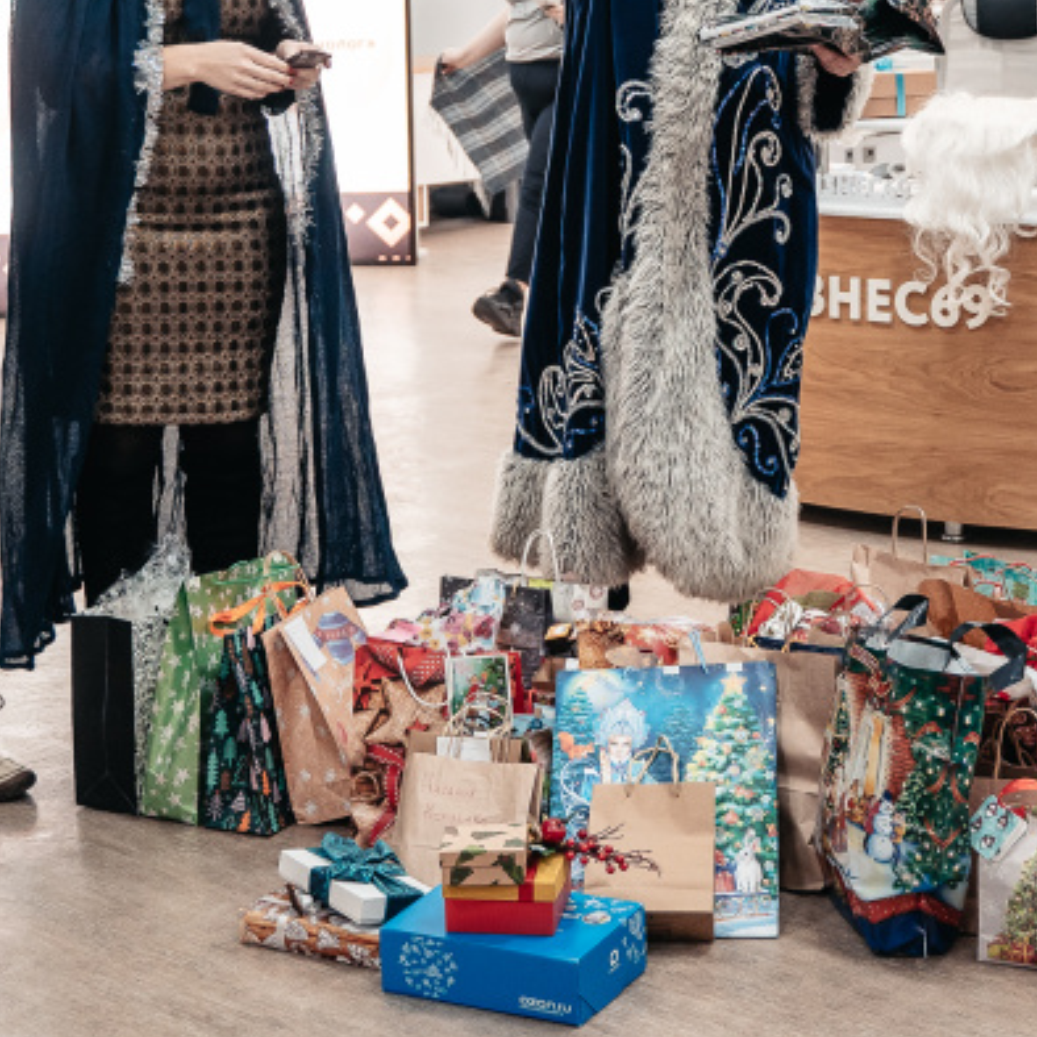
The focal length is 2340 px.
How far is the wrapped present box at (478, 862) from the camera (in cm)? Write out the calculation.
Endpoints: (438, 857), (528, 857)
True size: about 11.3 cm
Apparent size = 528 - 438 = 90 px
Depth = focal length * true size / apparent size = 2340 * 11.3 / 90 = 293.8 cm
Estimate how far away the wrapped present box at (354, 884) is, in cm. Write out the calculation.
Endpoints: (279, 859), (430, 889)
True size: about 20.5 cm
Apparent size = sqrt((430 - 279)^2 + (889 - 859)^2) = 154 px
Depth = focal length * true size / apparent size = 2340 * 20.5 / 154 = 311.5 cm
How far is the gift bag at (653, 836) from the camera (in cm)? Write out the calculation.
Endpoints: (659, 782), (659, 940)
True size: about 21.1 cm
Apparent size = 940 - 782 = 158 px
Depth = focal length * true size / apparent size = 2340 * 21.1 / 158 = 312.5 cm
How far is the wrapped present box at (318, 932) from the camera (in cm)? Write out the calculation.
Endpoints: (242, 912), (380, 939)
True size: about 18.5 cm
Apparent size = sqrt((380 - 242)^2 + (939 - 912)^2) = 141 px
Depth = focal length * true size / apparent size = 2340 * 18.5 / 141 = 307.0 cm
